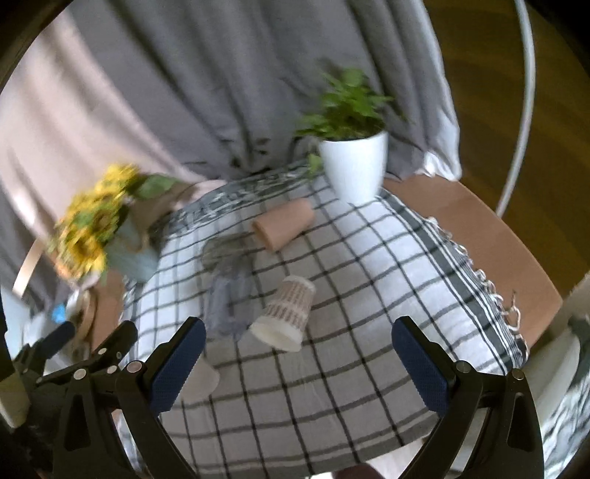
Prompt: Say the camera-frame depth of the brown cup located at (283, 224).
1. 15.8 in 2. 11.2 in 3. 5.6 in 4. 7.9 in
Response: 1. 15.8 in

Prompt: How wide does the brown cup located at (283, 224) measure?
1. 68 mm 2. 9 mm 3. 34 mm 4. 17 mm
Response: 1. 68 mm

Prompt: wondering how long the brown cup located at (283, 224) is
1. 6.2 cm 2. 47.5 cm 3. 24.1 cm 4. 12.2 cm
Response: 4. 12.2 cm

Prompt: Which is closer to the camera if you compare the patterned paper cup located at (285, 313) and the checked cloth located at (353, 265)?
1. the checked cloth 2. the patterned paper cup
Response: 2. the patterned paper cup

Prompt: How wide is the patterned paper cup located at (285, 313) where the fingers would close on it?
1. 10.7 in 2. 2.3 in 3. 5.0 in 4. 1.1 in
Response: 2. 2.3 in

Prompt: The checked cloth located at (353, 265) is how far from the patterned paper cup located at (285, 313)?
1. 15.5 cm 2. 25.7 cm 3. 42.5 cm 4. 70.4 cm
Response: 1. 15.5 cm

